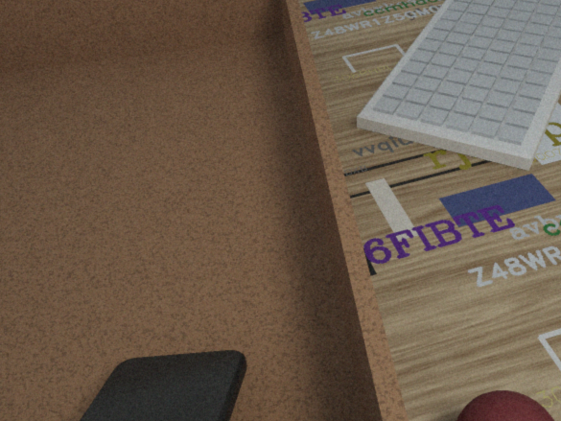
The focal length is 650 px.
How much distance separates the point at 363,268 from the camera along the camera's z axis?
300 mm

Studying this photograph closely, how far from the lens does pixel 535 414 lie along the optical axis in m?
0.274

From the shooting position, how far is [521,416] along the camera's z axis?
0.272 m

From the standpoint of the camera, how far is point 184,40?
60.0 cm

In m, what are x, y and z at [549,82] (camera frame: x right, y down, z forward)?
(0.209, -0.099, 0.495)

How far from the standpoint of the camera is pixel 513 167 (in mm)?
450

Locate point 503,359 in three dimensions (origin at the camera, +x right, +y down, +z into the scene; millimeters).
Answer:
(118, 78, 344)

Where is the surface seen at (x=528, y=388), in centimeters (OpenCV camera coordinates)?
(12.6, 9.0, 33.0)

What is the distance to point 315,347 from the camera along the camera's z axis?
0.357 m

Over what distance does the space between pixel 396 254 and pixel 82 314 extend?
0.635 feet

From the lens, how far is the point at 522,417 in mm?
271

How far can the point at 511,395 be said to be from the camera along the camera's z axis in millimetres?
283

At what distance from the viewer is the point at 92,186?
0.473 m
